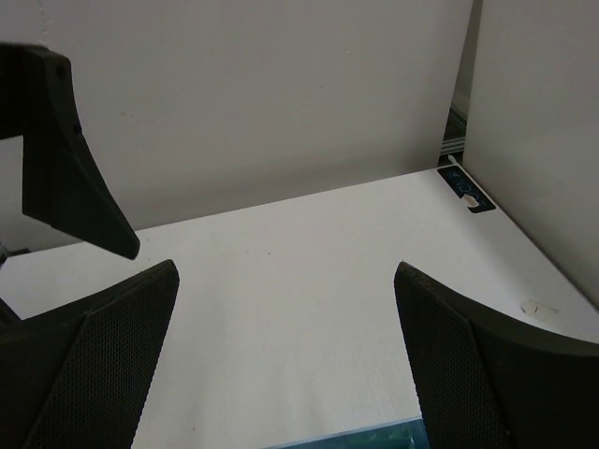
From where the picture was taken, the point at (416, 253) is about 44 centimeters away.
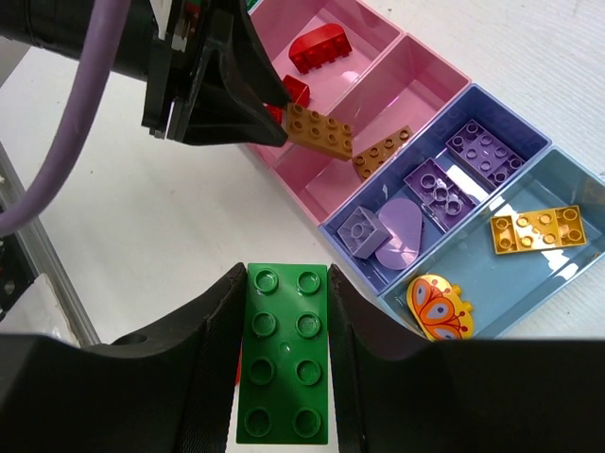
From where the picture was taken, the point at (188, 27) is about 18 centimeters away.
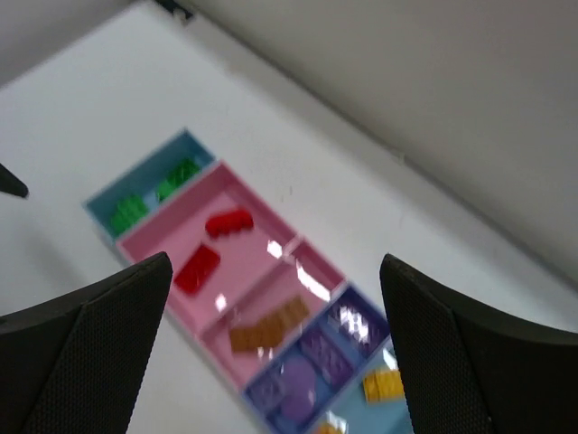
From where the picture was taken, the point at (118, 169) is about 55 centimeters away.
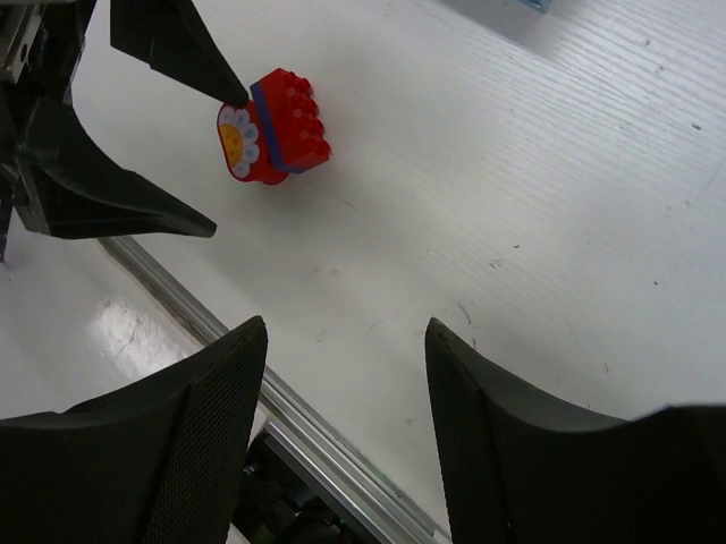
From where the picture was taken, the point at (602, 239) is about 25 centimeters away.
